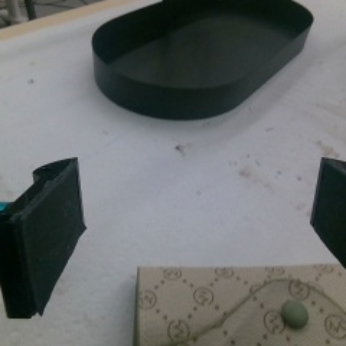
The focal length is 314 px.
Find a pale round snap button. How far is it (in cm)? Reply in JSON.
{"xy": [296, 316], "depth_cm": 12.2}
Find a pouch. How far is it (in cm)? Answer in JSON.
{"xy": [256, 307], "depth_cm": 12.5}
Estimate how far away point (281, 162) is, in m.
0.236
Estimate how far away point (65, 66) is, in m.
0.311
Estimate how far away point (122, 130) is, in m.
0.248
